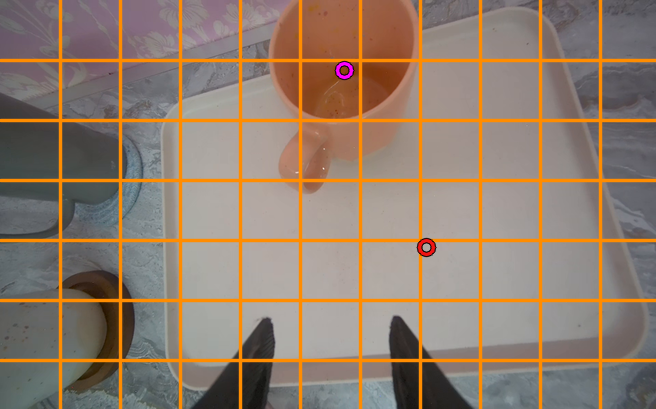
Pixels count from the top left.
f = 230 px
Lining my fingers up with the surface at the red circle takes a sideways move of 84 mm right.
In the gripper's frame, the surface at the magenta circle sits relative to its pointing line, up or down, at 91 mm up.
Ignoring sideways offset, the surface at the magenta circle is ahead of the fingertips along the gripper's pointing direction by 173 mm.
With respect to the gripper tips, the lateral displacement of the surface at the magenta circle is 16 mm right.
